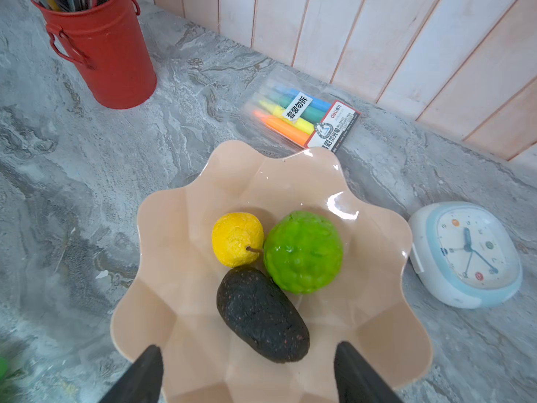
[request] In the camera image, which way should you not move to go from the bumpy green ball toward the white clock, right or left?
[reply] left
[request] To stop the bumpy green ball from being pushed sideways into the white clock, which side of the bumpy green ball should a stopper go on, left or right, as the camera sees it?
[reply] right
